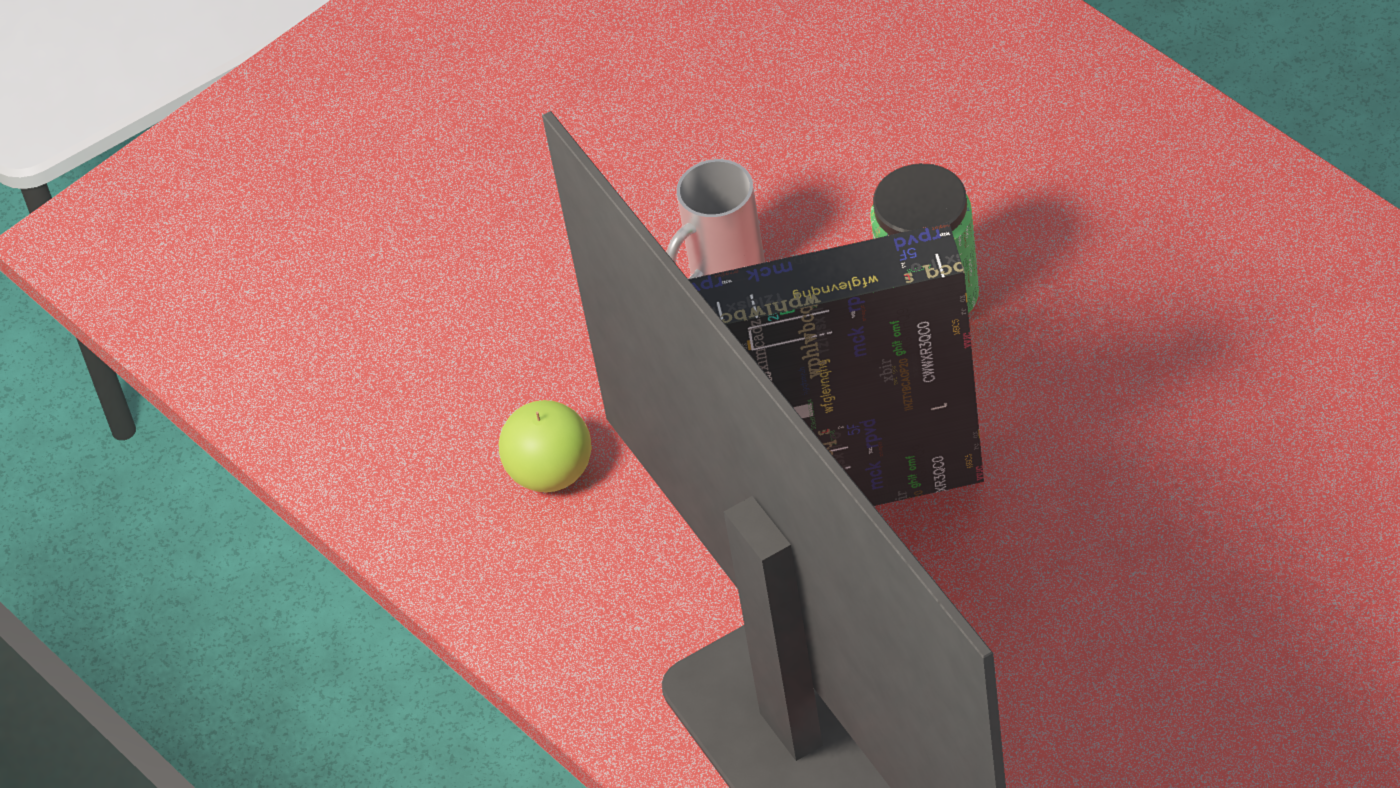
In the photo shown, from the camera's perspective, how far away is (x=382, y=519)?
330.9cm

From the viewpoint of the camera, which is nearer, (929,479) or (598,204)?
(598,204)

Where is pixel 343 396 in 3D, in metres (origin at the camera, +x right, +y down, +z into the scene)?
(-0.308, 0.002, 3.397)

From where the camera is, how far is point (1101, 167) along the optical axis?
11.357 feet

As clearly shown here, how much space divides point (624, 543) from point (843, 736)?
276 mm

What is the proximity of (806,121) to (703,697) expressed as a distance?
62.9 centimetres

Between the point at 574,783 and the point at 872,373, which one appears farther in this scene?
the point at 574,783

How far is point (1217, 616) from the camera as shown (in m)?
3.153

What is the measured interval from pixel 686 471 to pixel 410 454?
0.358 meters

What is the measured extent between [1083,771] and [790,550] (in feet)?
1.124

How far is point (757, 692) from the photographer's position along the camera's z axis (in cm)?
310.5

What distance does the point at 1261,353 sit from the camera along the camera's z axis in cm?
331.3

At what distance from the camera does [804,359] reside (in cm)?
309.6

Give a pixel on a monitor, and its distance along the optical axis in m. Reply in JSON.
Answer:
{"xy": [783, 533], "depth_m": 2.906}

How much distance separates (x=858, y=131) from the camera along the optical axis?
138.60 inches

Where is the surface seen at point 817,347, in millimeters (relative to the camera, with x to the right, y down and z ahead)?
(92, -36, 3088)

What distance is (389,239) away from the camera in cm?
350.3

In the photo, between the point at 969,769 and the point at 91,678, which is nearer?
the point at 969,769
